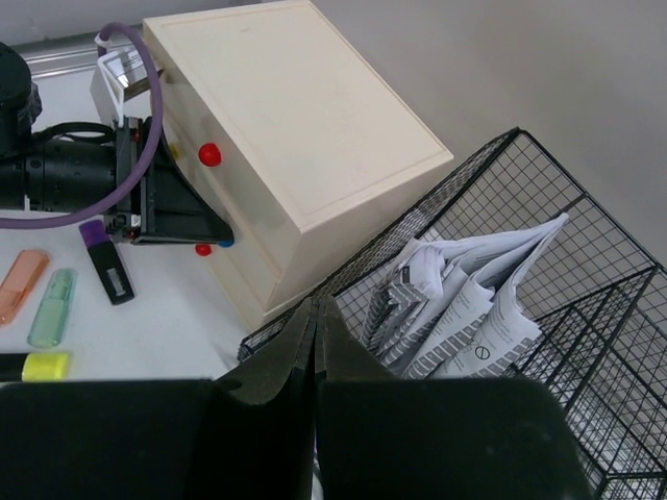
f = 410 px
> From the camera, how far is pixel 208,23 (inches)? A rough figure will do.
14
> Of pixel 228,303 and pixel 402,184, is the latter farther from the camera? (yes/no)
No.
> depth of pixel 156,145
Give it in inches. A rough figure will do.
12
> Is the camera more than 13 in away from pixel 425,61? (yes/no)
Yes.
> Which one is deeper in the image, pixel 310,271 or pixel 509,333?
pixel 310,271
